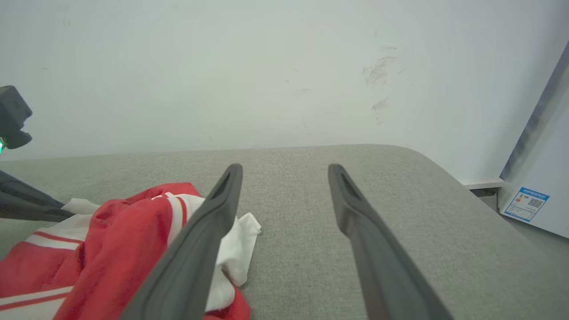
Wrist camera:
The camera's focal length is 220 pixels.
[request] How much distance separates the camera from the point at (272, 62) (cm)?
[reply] 52.7 cm
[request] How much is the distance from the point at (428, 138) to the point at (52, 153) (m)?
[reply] 1.133 m
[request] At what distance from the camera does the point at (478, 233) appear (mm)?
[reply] 240 mm
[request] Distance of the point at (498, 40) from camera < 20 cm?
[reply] no
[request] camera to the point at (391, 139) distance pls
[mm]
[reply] 649 mm
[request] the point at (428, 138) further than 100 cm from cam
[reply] no
